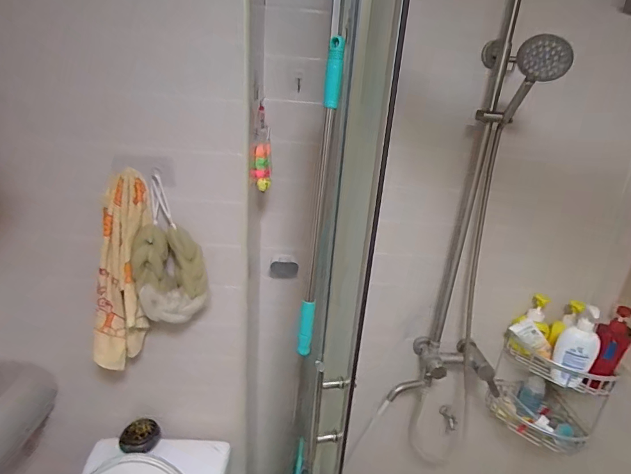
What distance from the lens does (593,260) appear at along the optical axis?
1198 mm

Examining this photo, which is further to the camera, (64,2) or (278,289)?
(278,289)

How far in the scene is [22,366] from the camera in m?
0.930

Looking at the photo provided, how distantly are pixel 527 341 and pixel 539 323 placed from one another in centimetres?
6.7

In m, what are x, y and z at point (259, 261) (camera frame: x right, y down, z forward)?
(-0.161, 0.069, 1.075)

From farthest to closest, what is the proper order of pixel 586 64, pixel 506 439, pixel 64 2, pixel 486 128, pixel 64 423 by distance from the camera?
1. pixel 506 439
2. pixel 586 64
3. pixel 64 423
4. pixel 486 128
5. pixel 64 2

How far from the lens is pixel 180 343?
92.8cm

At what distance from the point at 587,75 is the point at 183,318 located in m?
1.341

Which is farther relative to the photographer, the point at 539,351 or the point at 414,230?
the point at 414,230

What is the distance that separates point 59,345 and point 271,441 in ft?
2.629

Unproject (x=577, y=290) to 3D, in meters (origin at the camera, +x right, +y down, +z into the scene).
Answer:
(0.858, 0.175, 1.224)

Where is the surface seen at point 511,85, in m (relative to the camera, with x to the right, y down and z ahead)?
(0.482, -0.372, 0.919)

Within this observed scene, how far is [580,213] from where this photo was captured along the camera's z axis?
122.3cm

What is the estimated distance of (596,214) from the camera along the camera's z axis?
3.909 feet

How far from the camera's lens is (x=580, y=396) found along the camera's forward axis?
1.140 meters

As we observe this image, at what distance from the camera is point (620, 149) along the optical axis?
3.694 feet

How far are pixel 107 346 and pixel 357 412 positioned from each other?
2.798 ft

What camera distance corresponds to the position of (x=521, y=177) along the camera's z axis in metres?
1.327

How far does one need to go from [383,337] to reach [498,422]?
18.59 inches

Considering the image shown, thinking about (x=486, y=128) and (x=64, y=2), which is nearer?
(x=64, y=2)

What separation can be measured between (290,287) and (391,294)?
0.378 m

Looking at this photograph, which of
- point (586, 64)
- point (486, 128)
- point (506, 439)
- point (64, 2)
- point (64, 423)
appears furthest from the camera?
point (506, 439)

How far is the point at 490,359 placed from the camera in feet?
4.409
